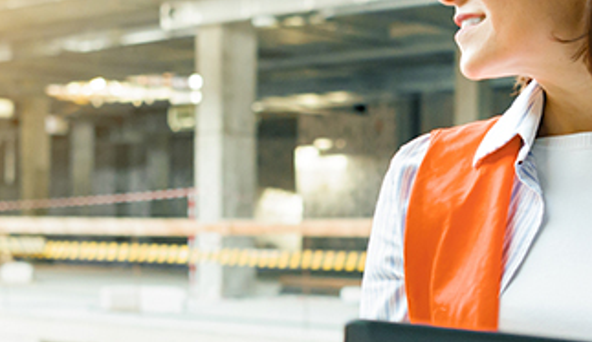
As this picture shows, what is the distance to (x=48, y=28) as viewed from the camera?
1571cm

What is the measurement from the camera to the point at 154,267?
2416cm

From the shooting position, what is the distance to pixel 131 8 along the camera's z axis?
13863mm

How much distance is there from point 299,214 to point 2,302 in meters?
11.8

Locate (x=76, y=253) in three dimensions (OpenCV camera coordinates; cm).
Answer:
(-245, 92, 1043)

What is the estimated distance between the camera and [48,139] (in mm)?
25436

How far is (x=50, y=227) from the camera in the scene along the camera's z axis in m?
11.7

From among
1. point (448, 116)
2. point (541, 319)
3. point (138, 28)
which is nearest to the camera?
point (541, 319)

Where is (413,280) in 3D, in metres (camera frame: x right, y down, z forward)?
(0.16, 0.15, 1.29)

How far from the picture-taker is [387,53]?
15874 millimetres

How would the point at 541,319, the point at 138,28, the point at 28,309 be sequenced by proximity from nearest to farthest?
the point at 541,319 → the point at 28,309 → the point at 138,28

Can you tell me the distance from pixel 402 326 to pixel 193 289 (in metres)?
11.7

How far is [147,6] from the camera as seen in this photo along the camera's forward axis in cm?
1373

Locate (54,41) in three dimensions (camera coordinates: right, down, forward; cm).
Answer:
(-395, -212, 1533)

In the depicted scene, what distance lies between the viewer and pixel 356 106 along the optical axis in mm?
22021

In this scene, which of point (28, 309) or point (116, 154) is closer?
point (28, 309)

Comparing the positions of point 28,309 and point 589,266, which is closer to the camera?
point 589,266

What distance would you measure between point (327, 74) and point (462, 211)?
1760cm

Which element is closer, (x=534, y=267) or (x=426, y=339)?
(x=426, y=339)

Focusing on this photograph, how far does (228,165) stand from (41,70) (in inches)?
327

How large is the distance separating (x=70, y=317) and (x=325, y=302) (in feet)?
10.3

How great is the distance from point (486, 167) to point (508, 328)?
0.24 meters

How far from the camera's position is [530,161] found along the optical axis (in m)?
1.35
